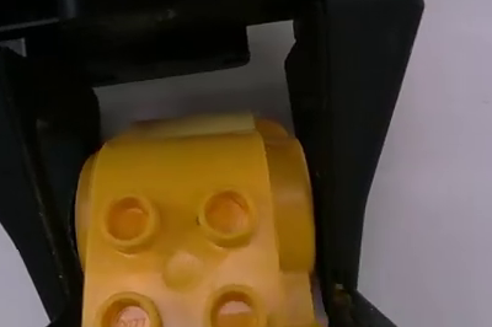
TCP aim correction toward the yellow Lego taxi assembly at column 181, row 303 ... 0.6 centimetres left, 1.3 centimetres up
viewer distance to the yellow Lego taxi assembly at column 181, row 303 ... 7.9 centimetres
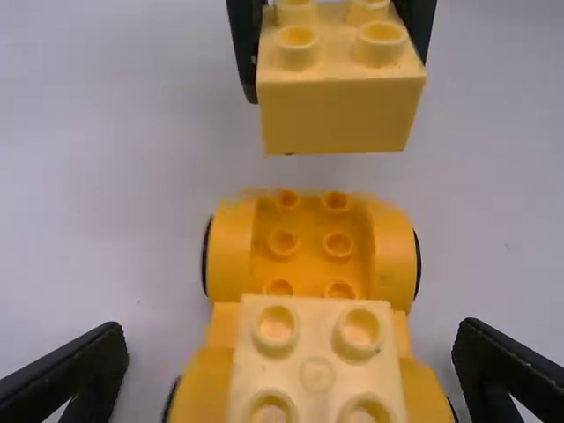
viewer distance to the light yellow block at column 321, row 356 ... 6.5 centimetres
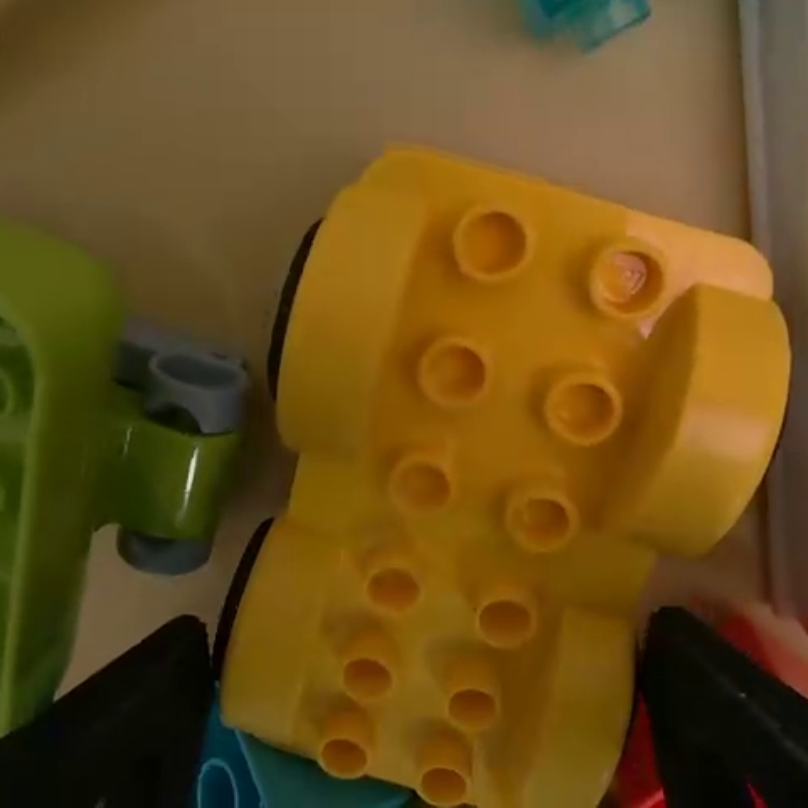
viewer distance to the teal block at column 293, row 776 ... 9.2 centimetres
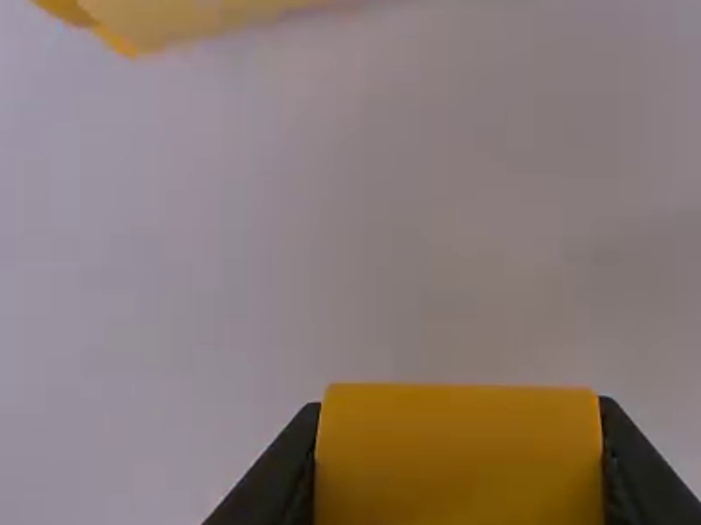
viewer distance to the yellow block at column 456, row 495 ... 7.7 centimetres
